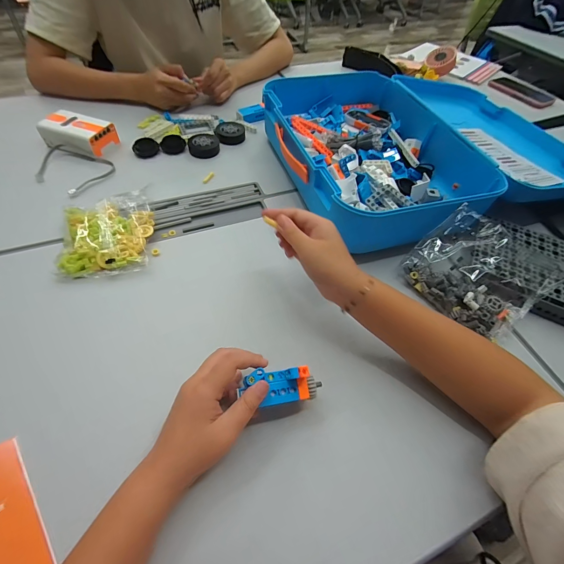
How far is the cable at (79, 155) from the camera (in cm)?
54.9
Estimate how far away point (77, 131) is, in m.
0.553
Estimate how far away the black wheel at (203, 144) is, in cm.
61.2
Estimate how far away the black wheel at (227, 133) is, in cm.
63.7
